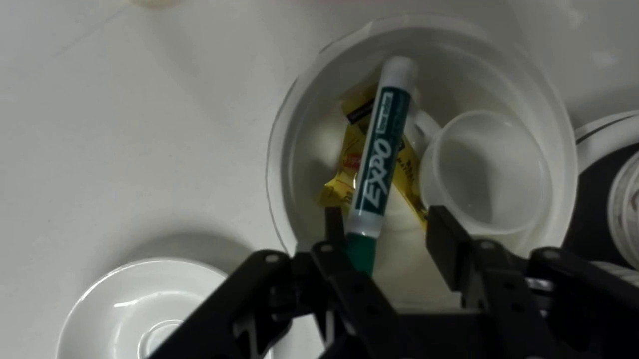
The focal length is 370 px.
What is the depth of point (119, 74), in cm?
20.8
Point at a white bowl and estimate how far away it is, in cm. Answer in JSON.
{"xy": [278, 149], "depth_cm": 17.2}
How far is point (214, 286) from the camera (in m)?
0.20
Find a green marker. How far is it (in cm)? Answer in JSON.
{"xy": [380, 167], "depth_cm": 16.3}
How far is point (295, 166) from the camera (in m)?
0.18
